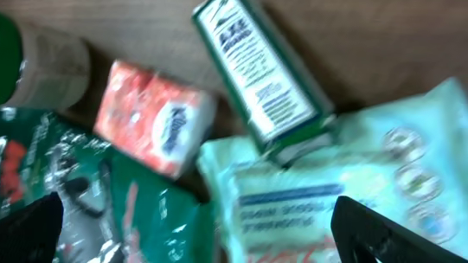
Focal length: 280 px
If the pale mint-green plastic pack were pushed directly toward the centre of the photo, which way would it move in the image, right or left?
left
Suppose a robot must pull the pale mint-green plastic pack, not push it, so it lines up with the image centre. Which side of the pale mint-green plastic pack should the gripper hold, left or right?
left
Cutting a taut straight cable from the camera to each object, which object, the pale mint-green plastic pack or the jar, gets the longer cable?
the jar
Which way does the jar travel if it's shoved outward, away from the photo's middle, left or right?
left
Treating the picture as a map oriented with south at the top, which is further south: the pale mint-green plastic pack or the jar?
the jar
After a horizontal flip (left swapped with right), which half of the image would the jar be in, right or left?
right
